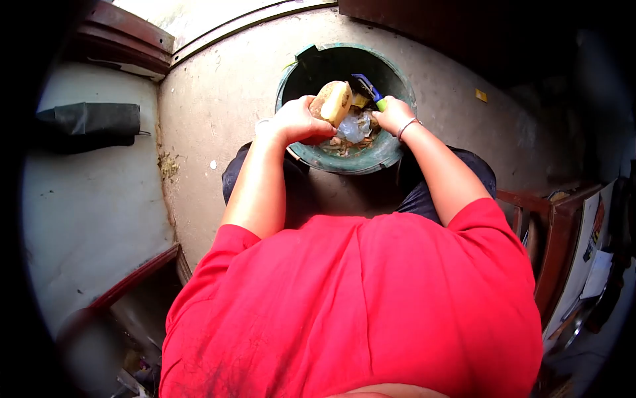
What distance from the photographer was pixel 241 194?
25.9cm

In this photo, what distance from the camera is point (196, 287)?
0.547 ft

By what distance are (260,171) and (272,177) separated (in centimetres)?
1.9

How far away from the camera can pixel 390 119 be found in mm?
353

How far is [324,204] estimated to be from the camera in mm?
800

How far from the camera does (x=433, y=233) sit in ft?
0.709

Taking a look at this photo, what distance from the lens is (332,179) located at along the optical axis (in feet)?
2.546

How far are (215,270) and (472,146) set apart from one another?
100.4 centimetres

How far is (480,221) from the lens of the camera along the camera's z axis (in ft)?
0.766

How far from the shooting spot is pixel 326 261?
19.5 cm

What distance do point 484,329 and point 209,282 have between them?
26.1cm

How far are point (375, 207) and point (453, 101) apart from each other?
0.605m

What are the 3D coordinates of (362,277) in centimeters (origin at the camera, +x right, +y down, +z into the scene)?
(2.6, 6.6, 18.0)

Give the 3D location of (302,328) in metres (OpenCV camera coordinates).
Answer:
(-0.025, 0.096, 0.138)

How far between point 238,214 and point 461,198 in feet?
1.050

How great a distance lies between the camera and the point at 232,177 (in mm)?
309

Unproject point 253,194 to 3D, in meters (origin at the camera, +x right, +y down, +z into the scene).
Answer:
(-0.107, -0.014, 0.256)

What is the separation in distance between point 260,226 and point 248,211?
0.025 metres
